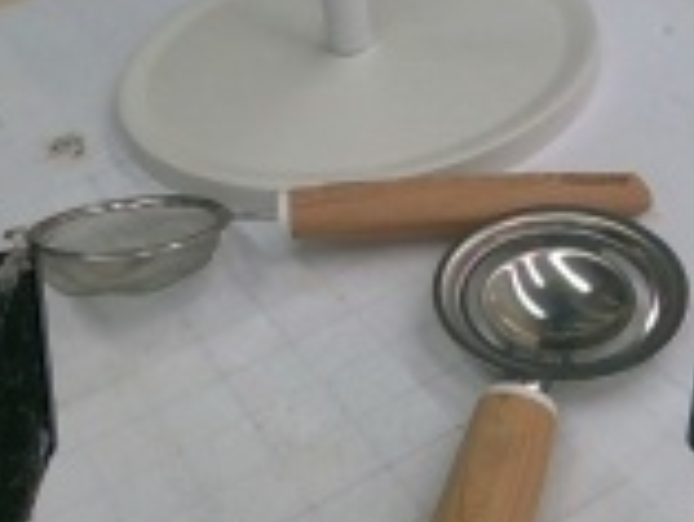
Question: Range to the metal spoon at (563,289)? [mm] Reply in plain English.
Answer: Along the camera's viewing axis, the metal spoon at (563,289) is 287 mm out.

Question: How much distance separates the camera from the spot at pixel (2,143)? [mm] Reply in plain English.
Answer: Relative to the camera, the spot at pixel (2,143) sits at a depth of 424 mm.

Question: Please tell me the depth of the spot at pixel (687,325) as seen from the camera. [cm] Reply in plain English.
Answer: The spot at pixel (687,325) sits 29 cm from the camera.

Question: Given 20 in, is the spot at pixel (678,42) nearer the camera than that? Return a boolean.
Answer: true

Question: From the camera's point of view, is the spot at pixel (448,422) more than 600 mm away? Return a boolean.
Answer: false

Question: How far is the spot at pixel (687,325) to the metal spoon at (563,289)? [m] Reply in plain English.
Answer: The metal spoon at (563,289) lies at a distance from the spot at pixel (687,325) of about 0.04 m.

